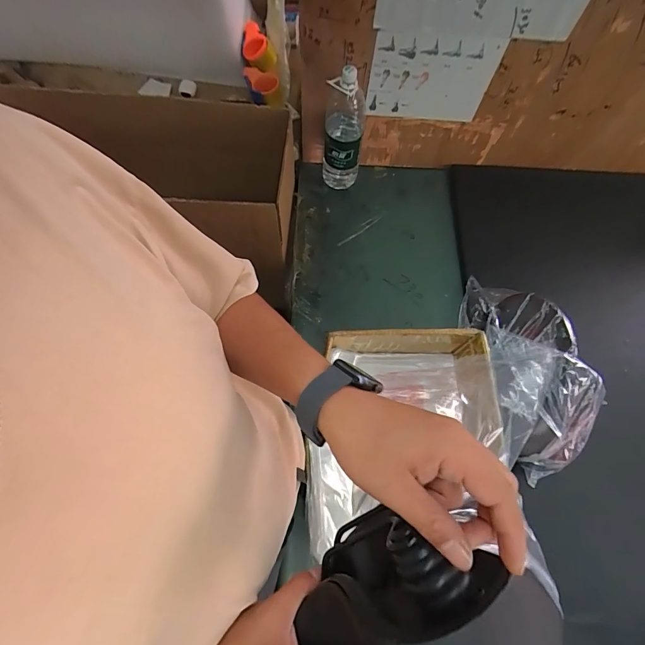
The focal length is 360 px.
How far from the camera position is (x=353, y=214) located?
1.04m

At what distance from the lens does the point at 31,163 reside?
19.1cm

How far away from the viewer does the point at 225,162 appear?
107.2 cm

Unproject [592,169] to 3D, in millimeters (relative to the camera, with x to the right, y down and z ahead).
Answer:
(778, -441, 1048)

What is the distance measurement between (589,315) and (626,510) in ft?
1.48

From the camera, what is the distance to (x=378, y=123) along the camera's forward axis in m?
0.94

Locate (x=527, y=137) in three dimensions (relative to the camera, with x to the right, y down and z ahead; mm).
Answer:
(537, -484, 950)

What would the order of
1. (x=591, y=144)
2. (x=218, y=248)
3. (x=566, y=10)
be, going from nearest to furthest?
(x=218, y=248) → (x=566, y=10) → (x=591, y=144)

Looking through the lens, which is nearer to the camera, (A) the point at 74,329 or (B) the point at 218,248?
(A) the point at 74,329

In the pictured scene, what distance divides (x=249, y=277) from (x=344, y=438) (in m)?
0.23

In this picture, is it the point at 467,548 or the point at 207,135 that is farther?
the point at 207,135

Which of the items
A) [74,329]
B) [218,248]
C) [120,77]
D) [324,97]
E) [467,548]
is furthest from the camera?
[120,77]

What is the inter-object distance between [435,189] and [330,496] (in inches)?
34.76

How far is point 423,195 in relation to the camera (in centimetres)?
107.6

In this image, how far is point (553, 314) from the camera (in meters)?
0.79

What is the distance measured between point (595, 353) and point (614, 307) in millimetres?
142

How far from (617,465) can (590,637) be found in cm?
34.3

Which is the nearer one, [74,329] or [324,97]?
[74,329]

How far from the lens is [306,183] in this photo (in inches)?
44.42

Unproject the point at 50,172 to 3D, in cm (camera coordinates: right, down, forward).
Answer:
(-14.9, -8.2, 19.9)

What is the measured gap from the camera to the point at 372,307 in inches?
37.03

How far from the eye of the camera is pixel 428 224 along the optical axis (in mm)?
1035

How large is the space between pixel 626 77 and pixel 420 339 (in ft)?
2.51
